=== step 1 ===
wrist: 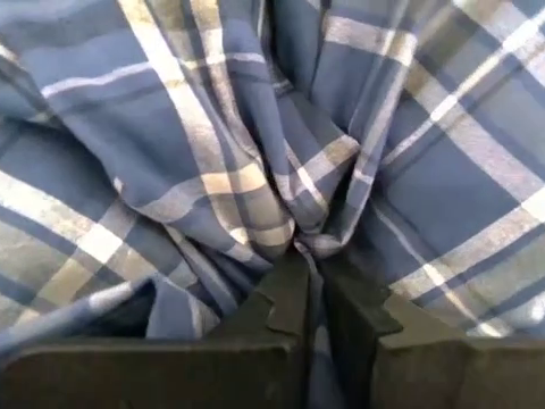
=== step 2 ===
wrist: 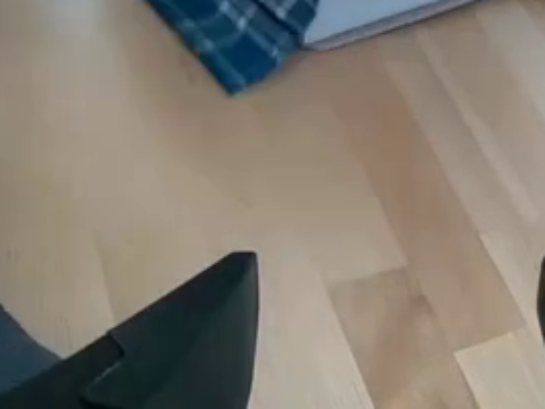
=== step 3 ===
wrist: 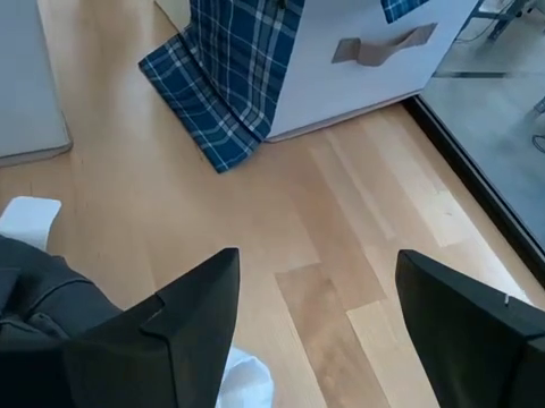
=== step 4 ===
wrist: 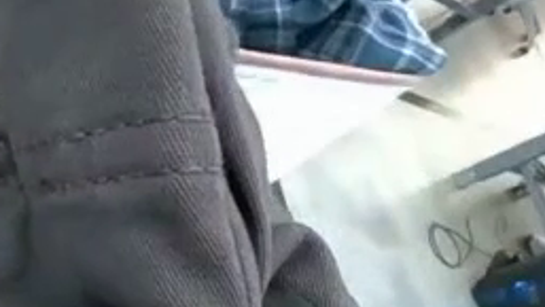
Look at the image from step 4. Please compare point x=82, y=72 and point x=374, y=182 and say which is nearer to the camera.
Point x=82, y=72.

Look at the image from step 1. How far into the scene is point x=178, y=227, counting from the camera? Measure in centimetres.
8.6 centimetres.

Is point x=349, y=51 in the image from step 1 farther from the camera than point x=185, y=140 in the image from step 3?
Nope.

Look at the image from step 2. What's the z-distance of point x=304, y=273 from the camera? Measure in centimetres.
32.6 centimetres.

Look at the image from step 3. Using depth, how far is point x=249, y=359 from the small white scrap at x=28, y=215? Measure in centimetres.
19.4 centimetres.

